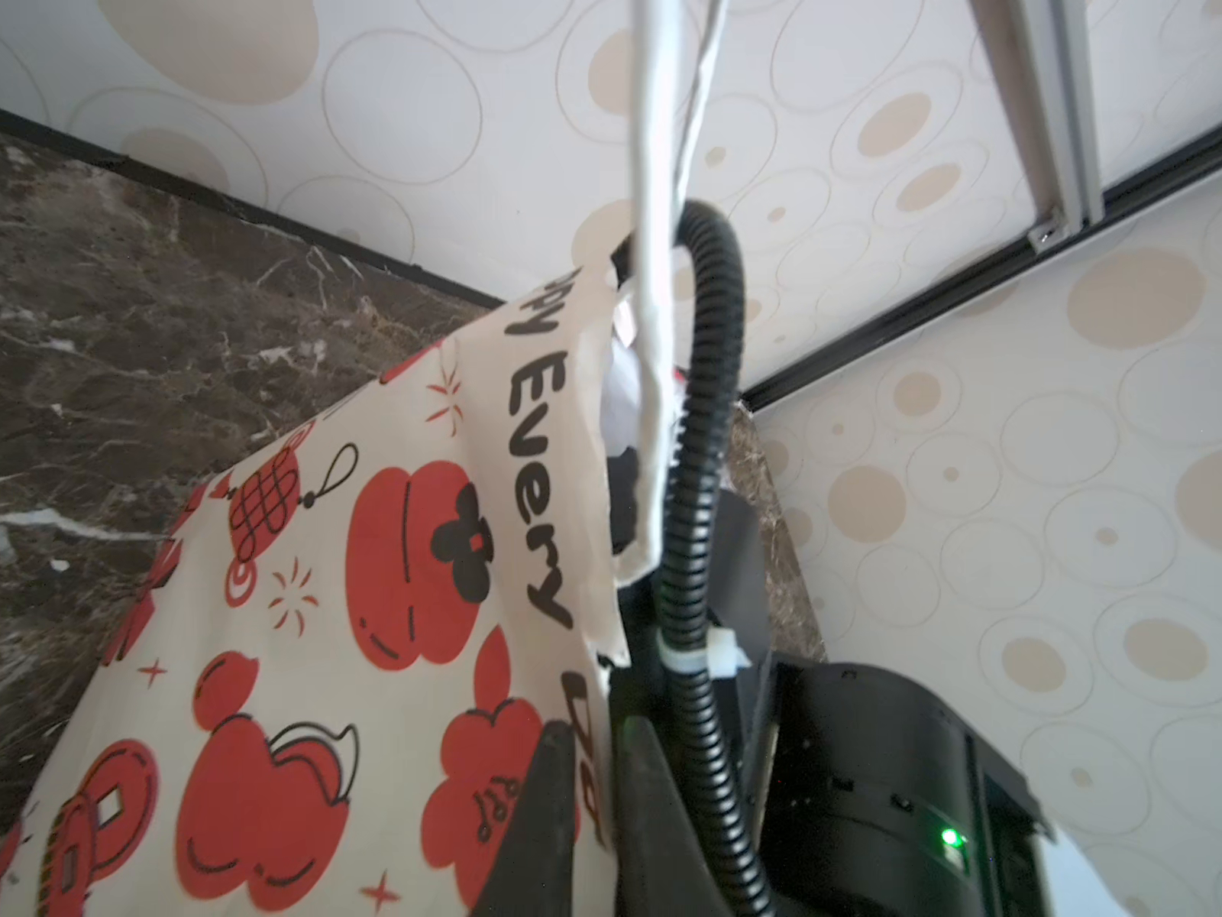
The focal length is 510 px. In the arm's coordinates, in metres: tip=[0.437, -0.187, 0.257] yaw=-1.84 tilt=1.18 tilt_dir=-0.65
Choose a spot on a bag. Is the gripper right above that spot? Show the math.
Bag: at (428, 485)
Where the gripper would land: (247, 791)
Gap right in the picture ≈ -0.025 m (measured in the arm's xy plane; from this camera angle, the point appears right of the landing spot)
Gap up in the picture ≈ 0.057 m
Picture right, in the arm's axes = (cos(yaw), sin(yaw)) = (cos(-1.84), sin(-1.84)) = (-0.266, -0.964)
Picture up, in the arm's axes = (-sin(yaw), cos(yaw)) = (0.964, -0.266)
Move = gap right × picture right + gap up × picture up = -0.025 × (-0.266, -0.964) + 0.057 × (0.964, -0.266) = (0.062, 0.009) m
Target = tip + move = (0.437, -0.187) + (0.062, 0.009) = (0.499, -0.178) m
Distance to move = √(0.062² + 0.009²) = 0.063 m
Lined up (within 0.02 m)? 0.063 ≥ 0.02, so no
